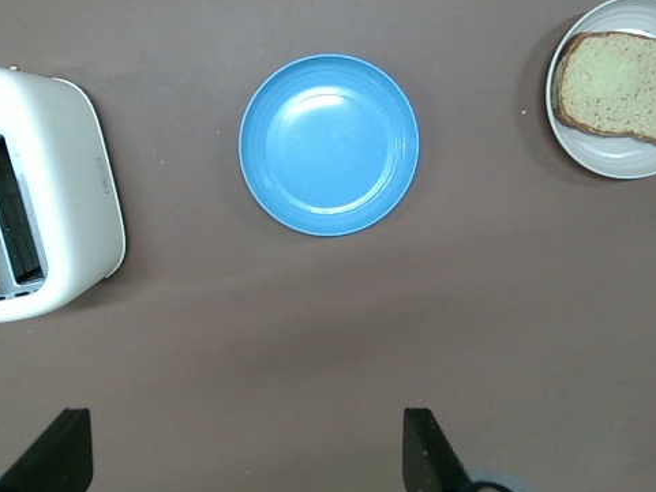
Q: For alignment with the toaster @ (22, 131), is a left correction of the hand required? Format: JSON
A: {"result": true}
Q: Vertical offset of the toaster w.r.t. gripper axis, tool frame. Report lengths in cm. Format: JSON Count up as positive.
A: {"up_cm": 11.2}
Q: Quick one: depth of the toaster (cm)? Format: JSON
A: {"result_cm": 44.5}
